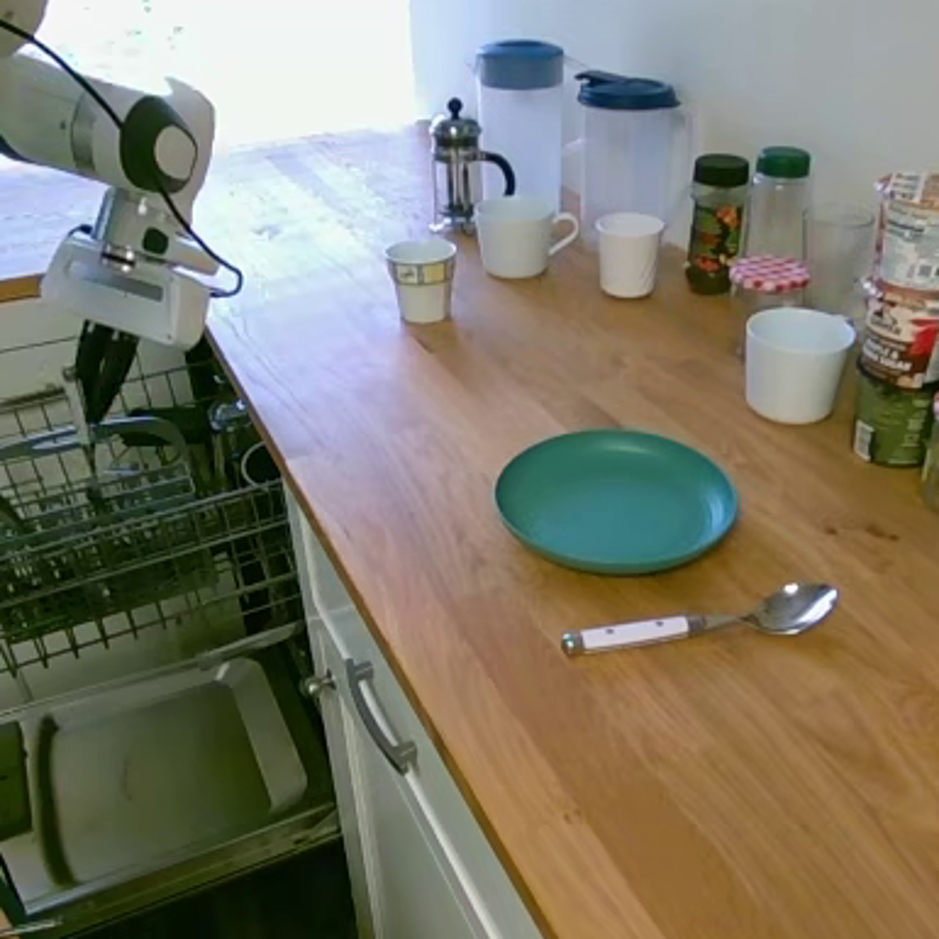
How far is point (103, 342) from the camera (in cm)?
97.4
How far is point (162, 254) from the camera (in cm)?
91.2
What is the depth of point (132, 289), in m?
0.948
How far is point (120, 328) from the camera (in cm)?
95.7
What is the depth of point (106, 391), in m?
0.968
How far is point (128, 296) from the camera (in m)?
0.946
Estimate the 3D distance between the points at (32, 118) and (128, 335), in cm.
21.4
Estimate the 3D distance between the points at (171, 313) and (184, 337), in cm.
2.7
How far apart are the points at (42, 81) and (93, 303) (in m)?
0.215
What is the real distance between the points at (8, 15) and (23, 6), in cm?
1.3
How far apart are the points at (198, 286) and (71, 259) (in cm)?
16.3
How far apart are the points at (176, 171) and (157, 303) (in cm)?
12.7
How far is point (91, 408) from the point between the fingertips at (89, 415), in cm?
2.0
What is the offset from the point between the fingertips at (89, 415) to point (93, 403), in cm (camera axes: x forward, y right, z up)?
-1.6, 1.3, 1.1
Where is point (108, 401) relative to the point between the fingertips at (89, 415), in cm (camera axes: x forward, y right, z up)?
-0.3, 2.2, 1.5
